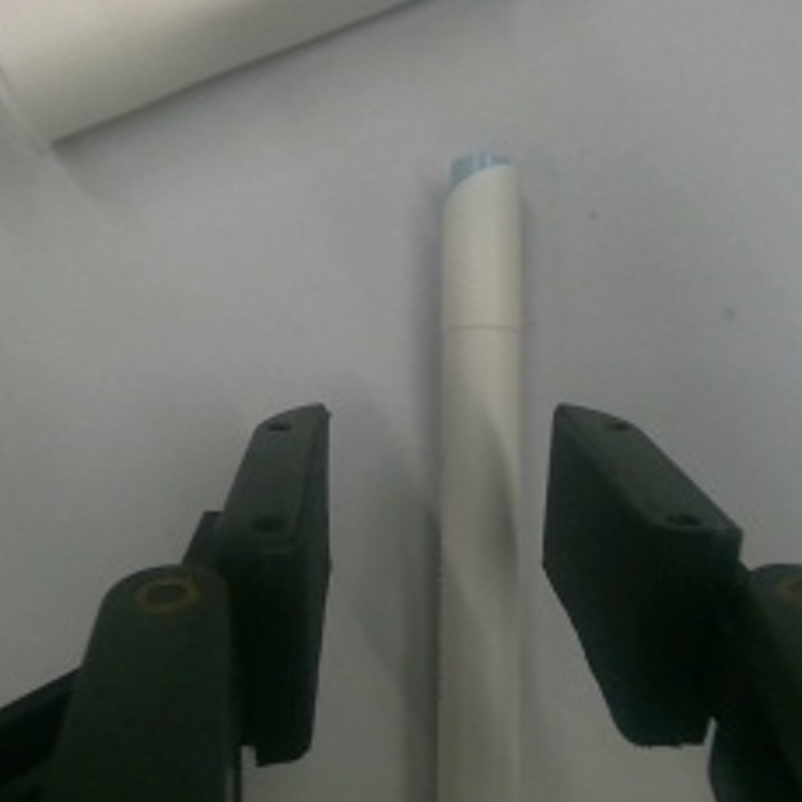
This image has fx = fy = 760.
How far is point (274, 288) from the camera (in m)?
0.127
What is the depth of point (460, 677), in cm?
12.1
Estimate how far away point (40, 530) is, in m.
0.123
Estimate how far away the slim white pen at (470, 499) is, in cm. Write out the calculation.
Real size ≈ 1.3 cm
Endpoints: (439, 499), (520, 499)
Apparent size = 520 - 439 = 81 px
Depth = focal length · real size / apparent size = 760 · 1.3 / 81 = 12.2 cm
